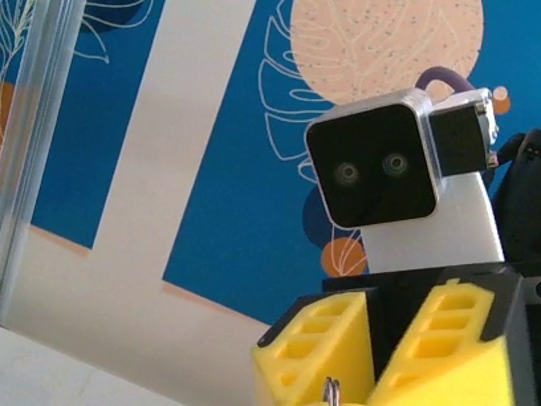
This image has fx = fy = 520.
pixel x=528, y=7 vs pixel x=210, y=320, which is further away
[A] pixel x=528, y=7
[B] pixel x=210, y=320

[B]

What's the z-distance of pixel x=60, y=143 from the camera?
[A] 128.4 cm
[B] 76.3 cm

[B]

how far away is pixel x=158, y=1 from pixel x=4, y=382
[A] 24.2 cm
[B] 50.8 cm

[B]

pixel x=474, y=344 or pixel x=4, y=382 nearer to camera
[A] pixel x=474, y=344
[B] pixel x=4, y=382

[A]

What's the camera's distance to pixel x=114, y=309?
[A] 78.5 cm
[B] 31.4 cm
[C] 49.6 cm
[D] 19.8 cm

[A]

